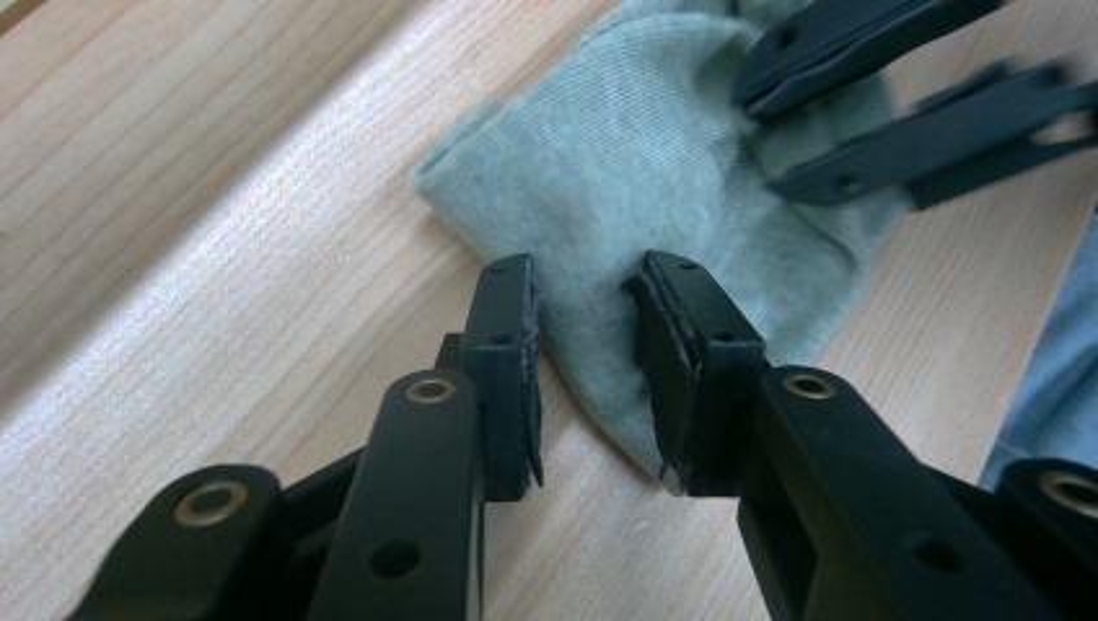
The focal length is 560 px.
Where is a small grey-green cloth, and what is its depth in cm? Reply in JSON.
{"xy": [604, 169], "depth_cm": 9.7}
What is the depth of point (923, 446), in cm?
13.9
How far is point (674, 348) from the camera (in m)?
0.078
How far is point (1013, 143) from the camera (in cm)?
9.8
